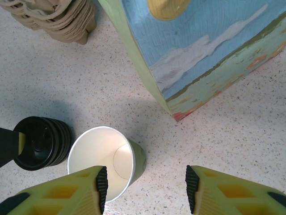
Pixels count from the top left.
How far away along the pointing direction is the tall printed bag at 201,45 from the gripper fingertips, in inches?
2.8 in
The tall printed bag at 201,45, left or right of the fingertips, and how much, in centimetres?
right: 4.2 cm
